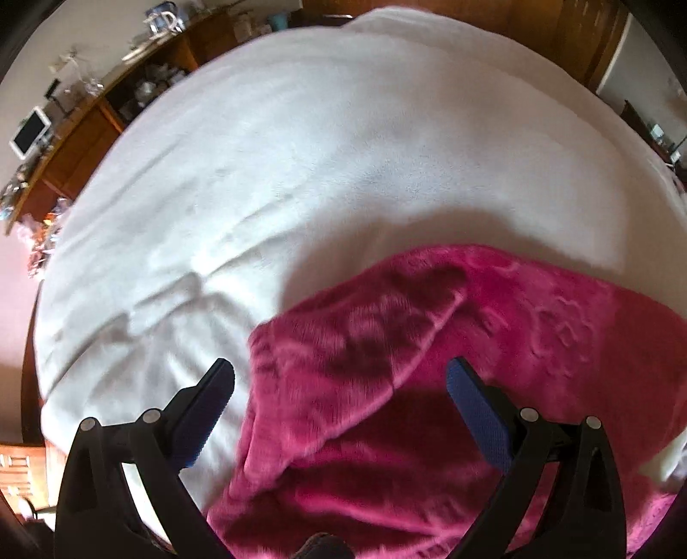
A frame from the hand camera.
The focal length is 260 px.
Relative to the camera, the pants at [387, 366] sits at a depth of 0.141 meters.
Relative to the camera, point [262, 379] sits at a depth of 0.147 meters.
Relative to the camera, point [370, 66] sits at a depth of 0.232 meters.
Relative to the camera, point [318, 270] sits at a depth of 0.201 meters.
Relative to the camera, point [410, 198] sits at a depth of 0.199 meters.
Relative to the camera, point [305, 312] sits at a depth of 0.160 meters.
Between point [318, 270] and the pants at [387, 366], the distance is 0.092 meters.
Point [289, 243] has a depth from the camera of 0.209 meters.
